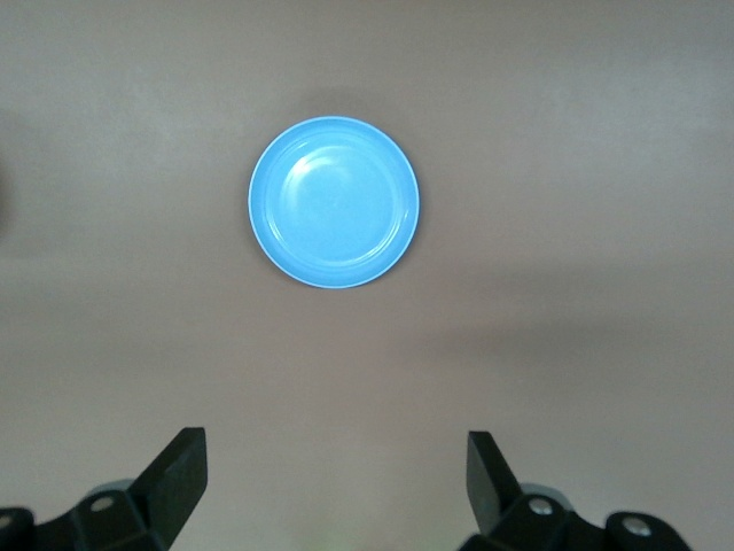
Counting only the direction the gripper points, the light-blue plate at (335, 206) is ahead of the jaw tips by 390 millimetres.
For the TCP to aim directly at the light-blue plate at (335, 206), the required in-plane correction is 27 millimetres left and 102 millimetres up.
